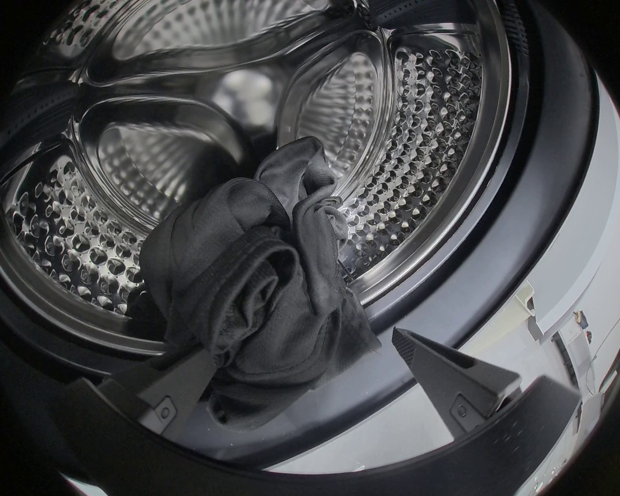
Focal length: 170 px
The surface at column 418, row 200 and the surface at column 267, row 113 differ in depth, and the closer of them is the surface at column 267, row 113.
The surface at column 346, row 177 and the surface at column 398, row 180 differ in depth, and the closer of them is the surface at column 398, row 180.
The surface at column 401, row 183 and the surface at column 210, row 140 differ in depth, and the closer of them is the surface at column 210, row 140.
